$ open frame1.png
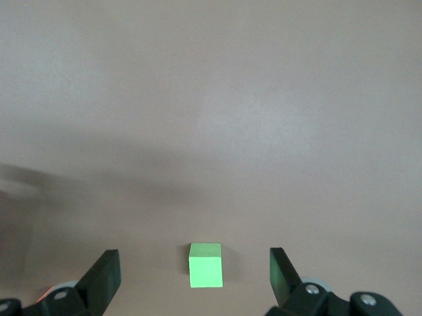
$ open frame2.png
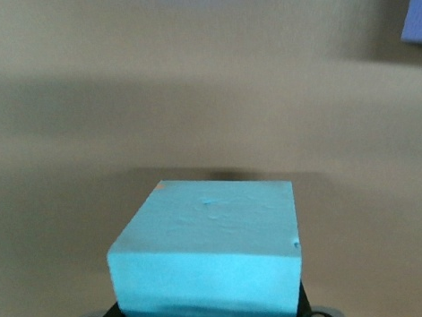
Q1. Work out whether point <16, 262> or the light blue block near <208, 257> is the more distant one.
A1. point <16, 262>

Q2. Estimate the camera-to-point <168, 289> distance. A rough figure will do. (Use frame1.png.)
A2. That's 530mm.

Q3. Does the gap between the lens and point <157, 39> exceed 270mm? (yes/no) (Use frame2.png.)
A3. no

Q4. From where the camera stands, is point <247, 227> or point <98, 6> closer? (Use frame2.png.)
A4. It's point <247, 227>.

